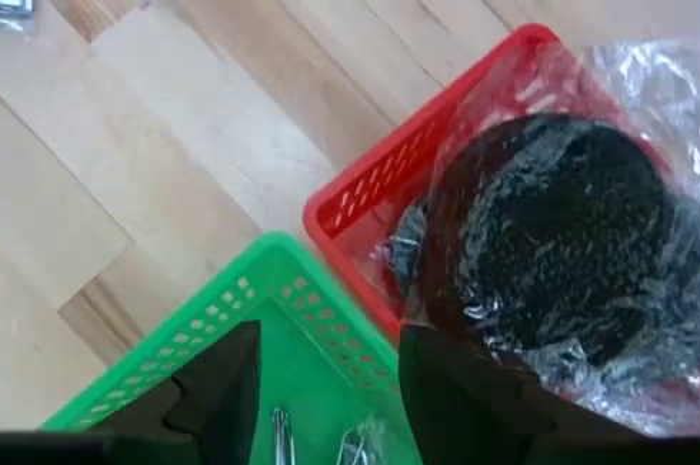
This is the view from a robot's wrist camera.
<question>how much further does the gripper need to advance to be level with the green tray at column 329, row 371
Report lengths in centimetres.</question>
<answer>7.3 cm</answer>
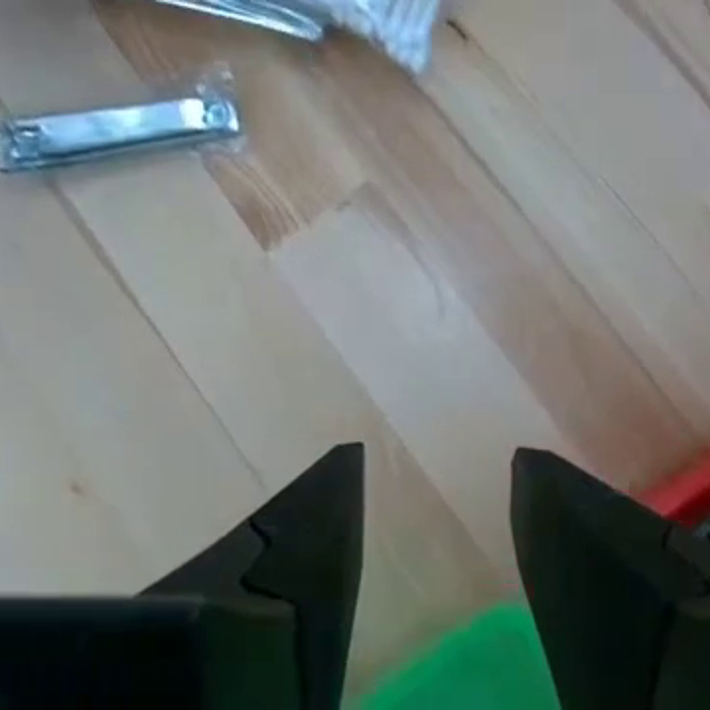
<question>how much further does the gripper need to advance to be level with the green plastic basket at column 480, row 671
Report lengths in centimetres.</question>
<answer>1.6 cm</answer>
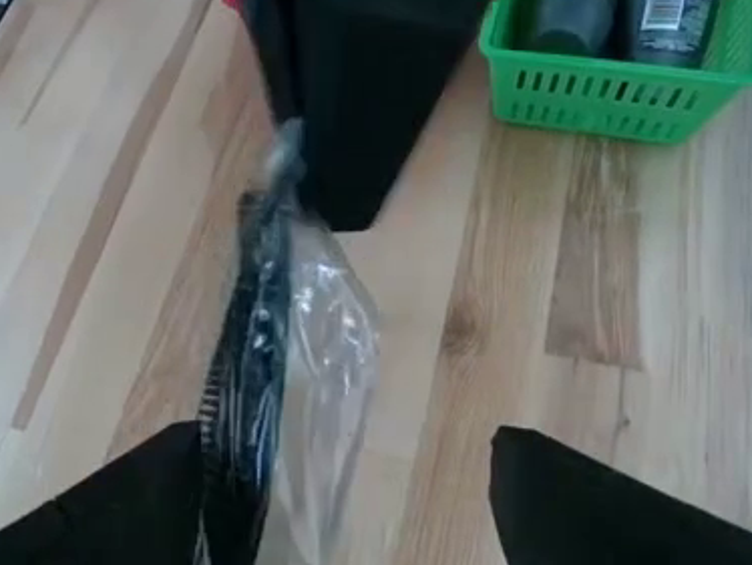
<question>how much further does the gripper need to advance to be level with the green tray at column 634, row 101
Report lengths in centimetres.</question>
<answer>20.6 cm</answer>
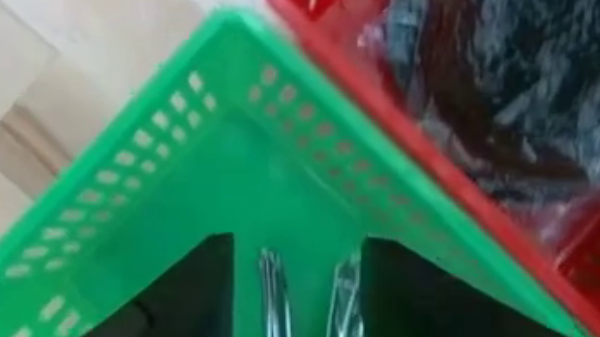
<question>how much further does the gripper need to advance to be level with the green plastic basket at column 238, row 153
Report lengths in centimetres.</question>
<answer>8.3 cm</answer>
